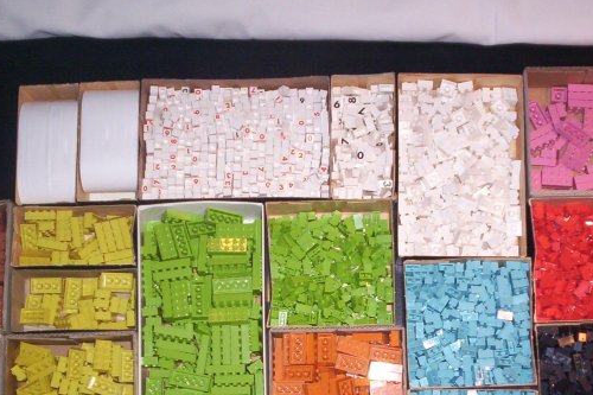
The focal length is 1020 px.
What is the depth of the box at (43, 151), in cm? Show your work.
Opposite edges: (49, 85), (45, 205)
True size ≈ 7.8 cm
Size in the image = √((49 - 45)² + (205 - 85)²) = 120 px
Distance = focal length · true size / size in the image = 1020 · 7.8 / 120 = 66.3 cm
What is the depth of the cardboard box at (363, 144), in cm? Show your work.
Opposite edges: (363, 75), (363, 199)
True size ≈ 8.1 cm
Size in the image = 199 - 75 = 124 px
Distance = focal length · true size / size in the image = 1020 · 8.1 / 124 = 66.6 cm
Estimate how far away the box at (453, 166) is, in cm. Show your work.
Opposite edges: (460, 74), (460, 257)
True size ≈ 11.9 cm
Size in the image = 257 - 74 = 183 px
Distance = focal length · true size / size in the image = 1020 · 11.9 / 183 = 66.3 cm
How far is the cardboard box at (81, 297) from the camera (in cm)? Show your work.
Opposite edges: (10, 301), (136, 301)
True size ≈ 8.0 cm
Size in the image = 136 - 10 = 126 px
Distance = focal length · true size / size in the image = 1020 · 8.0 / 126 = 64.8 cm
